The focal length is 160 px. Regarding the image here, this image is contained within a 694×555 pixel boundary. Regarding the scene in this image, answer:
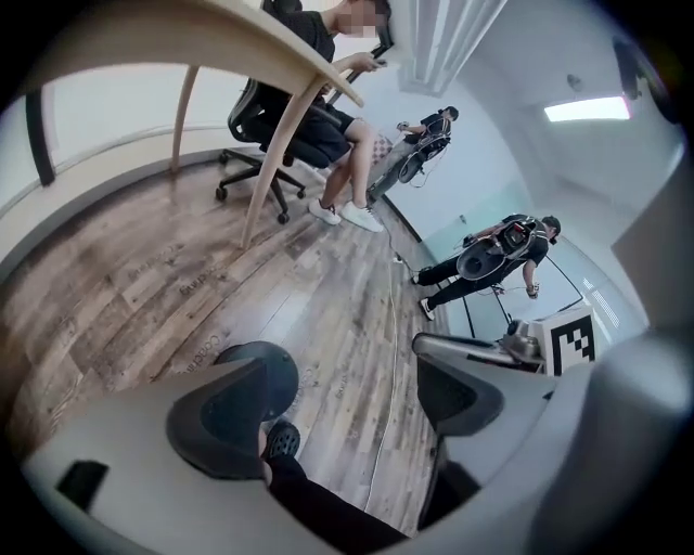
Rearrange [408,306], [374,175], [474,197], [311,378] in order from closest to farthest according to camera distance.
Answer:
[311,378] < [408,306] < [374,175] < [474,197]

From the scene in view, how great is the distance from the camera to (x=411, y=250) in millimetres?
2567

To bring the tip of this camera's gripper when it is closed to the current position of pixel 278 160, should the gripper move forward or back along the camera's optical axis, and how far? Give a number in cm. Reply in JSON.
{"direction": "forward", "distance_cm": 29.3}

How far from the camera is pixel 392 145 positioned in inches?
72.13

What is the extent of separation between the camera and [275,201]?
997 mm

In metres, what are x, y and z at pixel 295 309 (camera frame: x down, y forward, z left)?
(0.147, 0.753, 0.226)

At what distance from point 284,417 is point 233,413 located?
669 millimetres

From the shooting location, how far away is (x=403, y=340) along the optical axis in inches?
48.80

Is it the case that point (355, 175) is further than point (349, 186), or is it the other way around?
point (349, 186)

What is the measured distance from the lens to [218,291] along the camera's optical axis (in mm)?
549

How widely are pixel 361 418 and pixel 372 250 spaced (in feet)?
4.45

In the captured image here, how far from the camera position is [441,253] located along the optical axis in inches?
124.35

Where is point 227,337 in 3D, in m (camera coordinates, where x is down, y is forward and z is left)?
(0.214, 0.502, 0.419)

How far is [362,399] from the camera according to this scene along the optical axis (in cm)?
74.0

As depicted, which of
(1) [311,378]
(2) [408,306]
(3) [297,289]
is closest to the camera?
(1) [311,378]

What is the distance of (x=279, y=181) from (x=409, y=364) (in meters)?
1.75

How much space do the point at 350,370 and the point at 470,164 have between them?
3487 millimetres

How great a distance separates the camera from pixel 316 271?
0.96m

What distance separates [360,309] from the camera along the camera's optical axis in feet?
3.49

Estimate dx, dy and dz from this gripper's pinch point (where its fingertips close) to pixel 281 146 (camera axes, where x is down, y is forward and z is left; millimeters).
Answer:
(-419, 255, 179)

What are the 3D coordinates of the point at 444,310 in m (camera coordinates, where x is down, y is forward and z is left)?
(0.516, 2.372, -1.624)

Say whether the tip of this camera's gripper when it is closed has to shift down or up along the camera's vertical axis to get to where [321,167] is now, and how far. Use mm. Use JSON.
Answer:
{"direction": "up", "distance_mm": 621}

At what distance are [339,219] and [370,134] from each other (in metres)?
0.70

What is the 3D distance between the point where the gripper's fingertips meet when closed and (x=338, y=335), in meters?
0.78

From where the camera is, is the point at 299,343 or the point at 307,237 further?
the point at 307,237

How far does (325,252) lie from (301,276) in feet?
1.01

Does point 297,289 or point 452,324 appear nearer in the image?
point 297,289
